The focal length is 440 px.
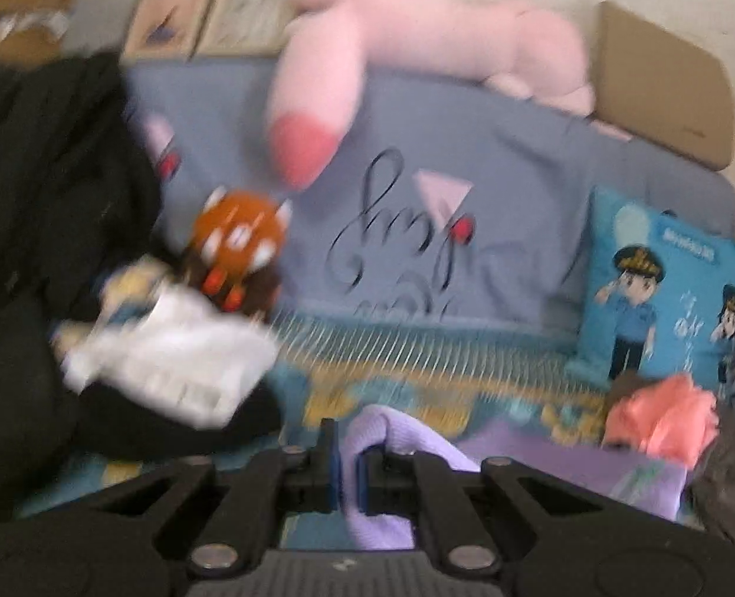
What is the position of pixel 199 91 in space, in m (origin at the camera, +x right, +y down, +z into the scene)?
(-0.333, -0.427, 0.782)

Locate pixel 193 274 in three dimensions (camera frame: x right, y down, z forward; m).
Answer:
(-0.267, -0.039, 0.644)

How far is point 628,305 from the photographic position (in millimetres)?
667

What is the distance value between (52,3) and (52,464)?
0.934m

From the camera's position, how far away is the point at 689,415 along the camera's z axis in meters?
0.469

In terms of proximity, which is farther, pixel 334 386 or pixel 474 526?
pixel 334 386

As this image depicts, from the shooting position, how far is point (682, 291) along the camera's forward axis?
64.8 cm

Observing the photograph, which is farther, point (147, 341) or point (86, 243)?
point (86, 243)

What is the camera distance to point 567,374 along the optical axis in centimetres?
68.2

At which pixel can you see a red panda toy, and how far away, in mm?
[238, 241], 646 mm

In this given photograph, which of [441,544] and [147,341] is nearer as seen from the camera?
[441,544]

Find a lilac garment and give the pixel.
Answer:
(568, 468)

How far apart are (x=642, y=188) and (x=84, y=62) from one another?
1089 mm

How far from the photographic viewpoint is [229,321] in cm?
60.0

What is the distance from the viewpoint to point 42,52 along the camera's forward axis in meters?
0.646

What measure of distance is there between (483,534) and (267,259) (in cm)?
65.3

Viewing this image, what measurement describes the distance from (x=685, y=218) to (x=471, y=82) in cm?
52.0

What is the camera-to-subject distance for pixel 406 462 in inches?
3.90

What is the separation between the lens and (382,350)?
2.310 feet

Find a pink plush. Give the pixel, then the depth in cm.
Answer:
[420, 43], 72.4 cm
